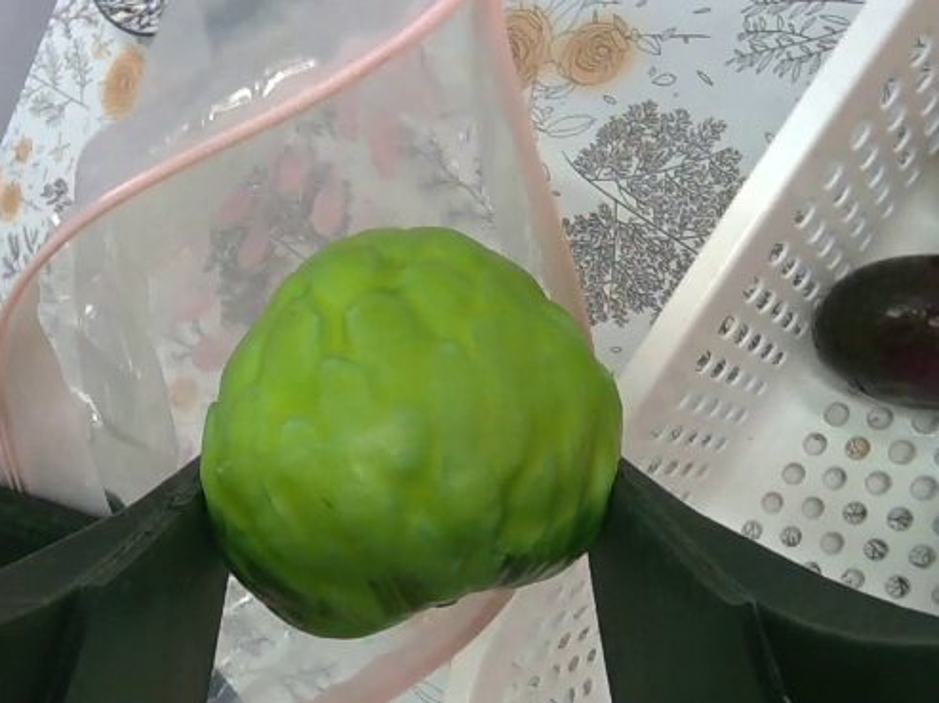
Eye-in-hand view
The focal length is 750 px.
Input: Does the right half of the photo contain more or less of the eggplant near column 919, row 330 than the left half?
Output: More
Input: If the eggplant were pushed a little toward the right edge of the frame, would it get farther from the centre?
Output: Yes
